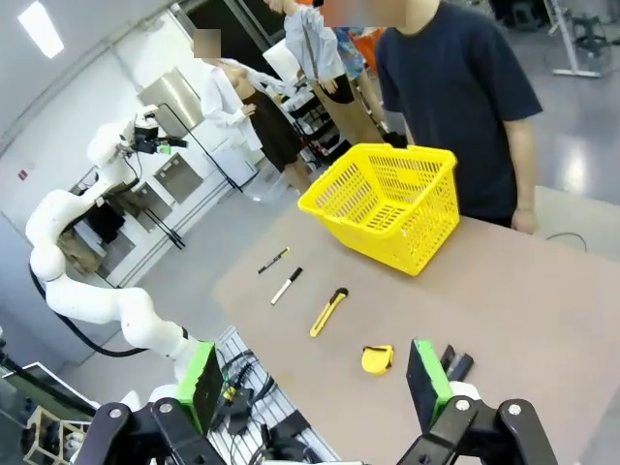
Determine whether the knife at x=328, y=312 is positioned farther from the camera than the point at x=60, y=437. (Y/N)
N
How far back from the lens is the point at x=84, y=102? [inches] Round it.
It's about 135 in away.
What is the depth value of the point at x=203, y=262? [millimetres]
The depth is 3552 mm.
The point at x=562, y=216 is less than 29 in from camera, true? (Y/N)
N
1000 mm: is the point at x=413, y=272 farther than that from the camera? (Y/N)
N
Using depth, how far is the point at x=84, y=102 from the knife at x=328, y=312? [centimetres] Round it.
Looks like 425 cm.
